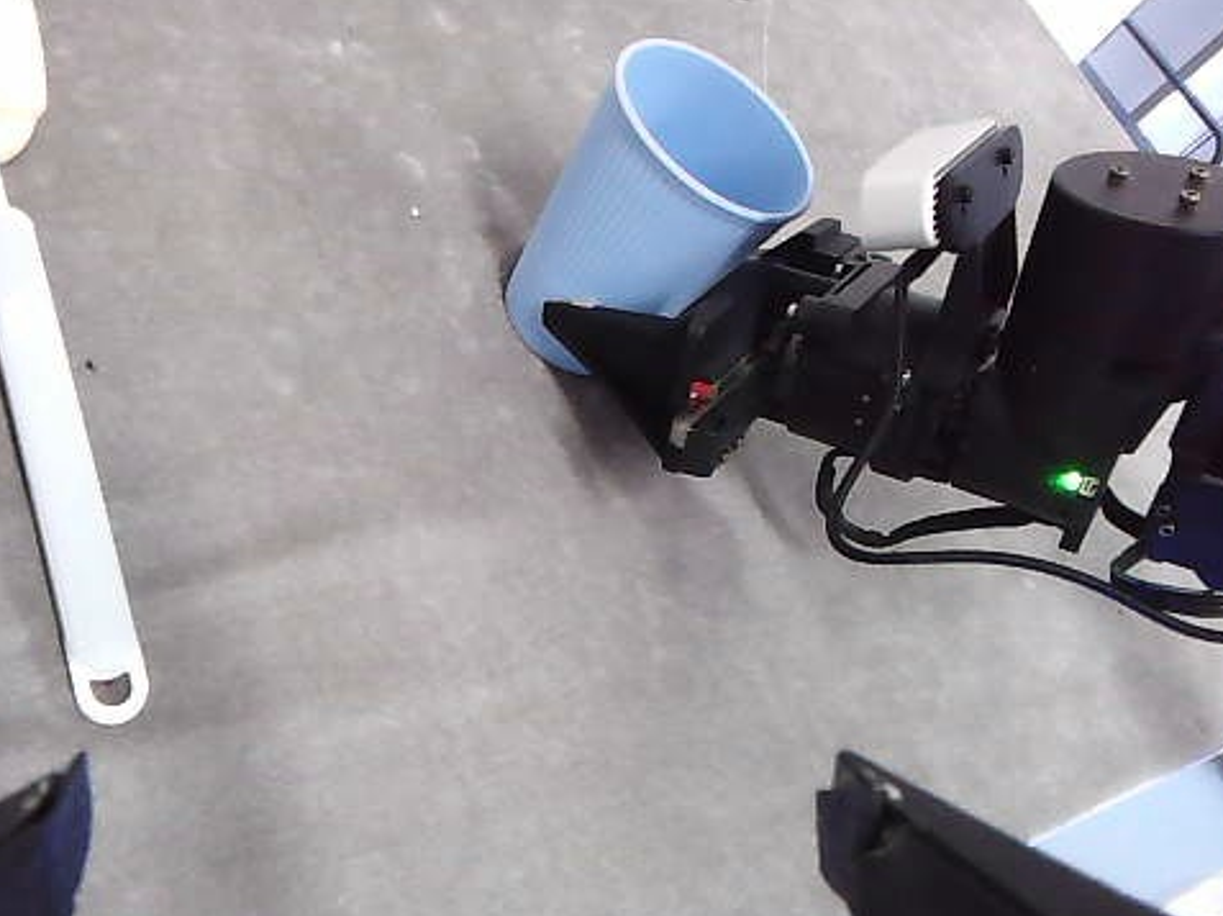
wondering how long the cup at (673,178) is
Report lengths in cm.
~12.2 cm
depth from camera for the brush at (42,429)
Report lengths in cm.
~33.3 cm
Before the grasp: does the cup at (673,178) fit within a 3 cm grip aperture?
no
